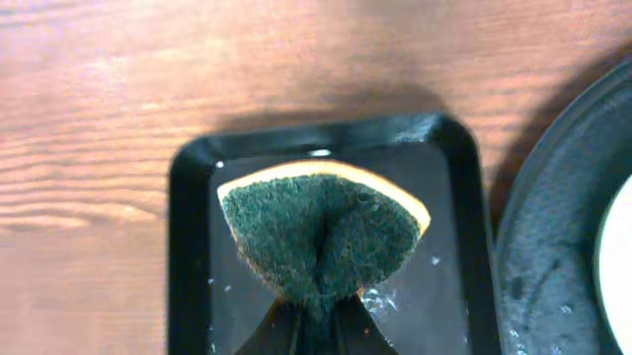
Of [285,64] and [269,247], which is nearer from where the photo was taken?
[269,247]

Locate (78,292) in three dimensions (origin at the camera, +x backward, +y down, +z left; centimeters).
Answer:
(-24.9, 9.0, 18.8)

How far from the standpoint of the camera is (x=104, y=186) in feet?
0.850

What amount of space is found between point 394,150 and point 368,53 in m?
0.077

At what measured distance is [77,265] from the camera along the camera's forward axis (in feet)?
0.830

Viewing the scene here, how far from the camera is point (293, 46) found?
0.814 feet

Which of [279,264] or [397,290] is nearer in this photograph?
[279,264]

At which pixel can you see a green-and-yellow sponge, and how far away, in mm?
[321, 237], 83 mm

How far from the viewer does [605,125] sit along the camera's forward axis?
19.6cm

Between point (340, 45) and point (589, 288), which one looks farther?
point (340, 45)

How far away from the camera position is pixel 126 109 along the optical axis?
266mm

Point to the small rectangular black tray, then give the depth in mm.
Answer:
(188, 246), 210 mm

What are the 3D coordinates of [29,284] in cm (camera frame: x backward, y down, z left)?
(-25.8, 8.7, 23.4)

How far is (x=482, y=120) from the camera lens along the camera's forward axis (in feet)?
0.712

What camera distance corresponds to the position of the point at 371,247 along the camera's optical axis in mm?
82

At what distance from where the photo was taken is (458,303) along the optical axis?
0.198 m

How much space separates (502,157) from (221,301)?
8.46 inches

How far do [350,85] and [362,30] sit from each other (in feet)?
0.146

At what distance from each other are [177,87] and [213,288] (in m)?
0.162
